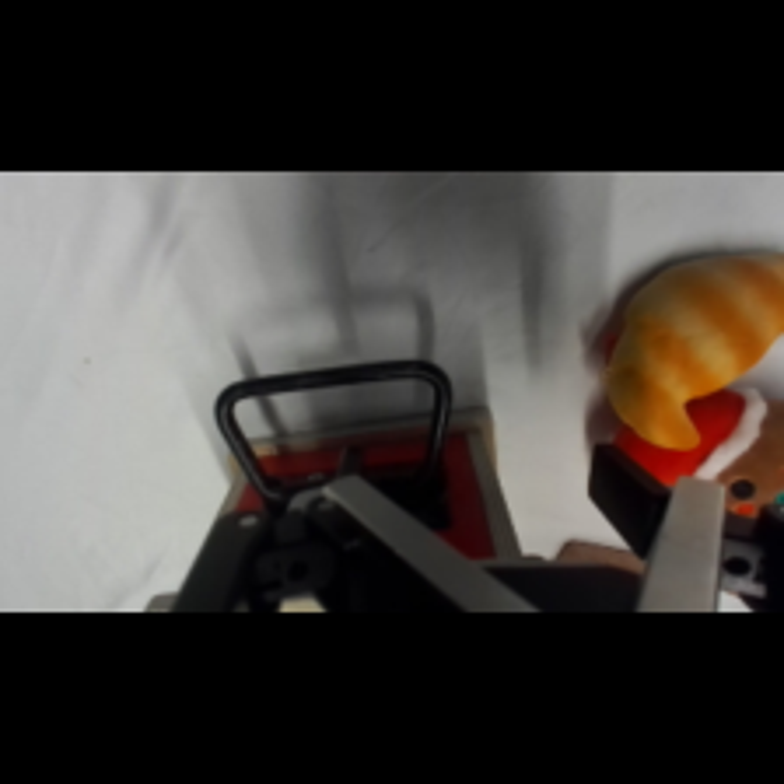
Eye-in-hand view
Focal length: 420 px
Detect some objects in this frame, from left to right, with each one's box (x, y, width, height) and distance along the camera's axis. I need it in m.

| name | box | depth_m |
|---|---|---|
| croissant plush toy | [606, 256, 178, 262] | 0.182 |
| red and brown plush toy | [616, 388, 168, 130] | 0.195 |

